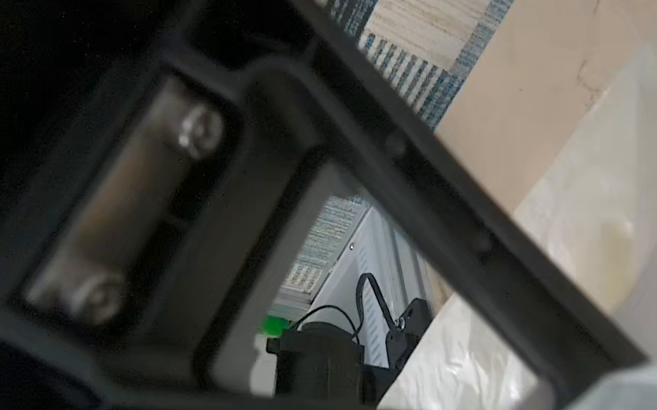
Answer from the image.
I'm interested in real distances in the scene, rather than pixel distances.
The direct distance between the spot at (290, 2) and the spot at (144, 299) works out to 0.04 m.
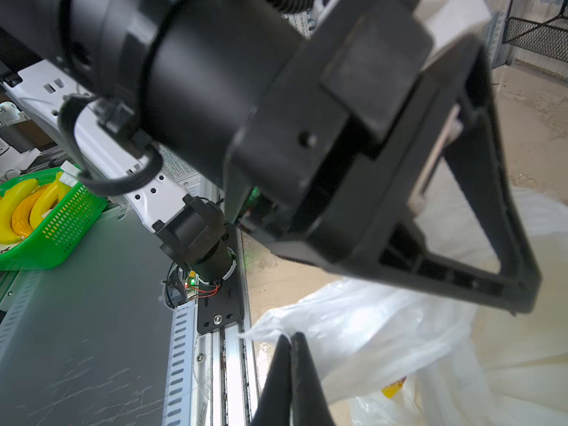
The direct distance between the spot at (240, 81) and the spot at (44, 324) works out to 0.65 m.
